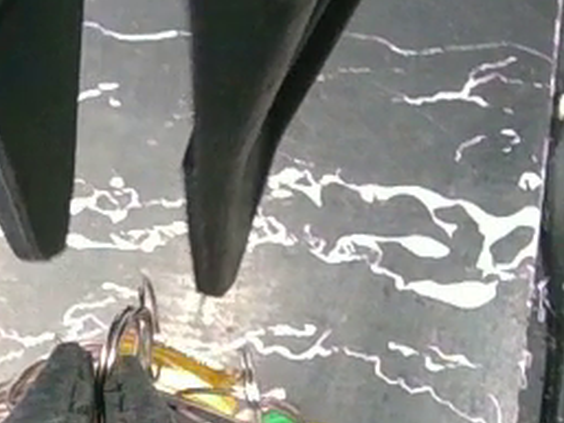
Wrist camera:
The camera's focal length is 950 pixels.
Along the camera's viewing axis, the point at x=562, y=73 is 35.9 centimeters out.
In the real scene, the point at x=527, y=402 and the point at x=132, y=167 are separated by 15.5 centimeters, point to point.
Measured point to point, the point at x=227, y=163 and the point at x=529, y=202 are 21.8 centimeters apart.
Along the camera's viewing axis, the point at x=249, y=108 is 12.6 centimeters out.
The front-to-back separation from the point at x=227, y=163 back to the point at x=529, y=202 is 19.9 centimeters.
The distance between the lens and the point at x=132, y=167 is 34.8 centimeters.
Along the camera's viewing axis, the point at x=527, y=402 is 30.6 centimeters out.
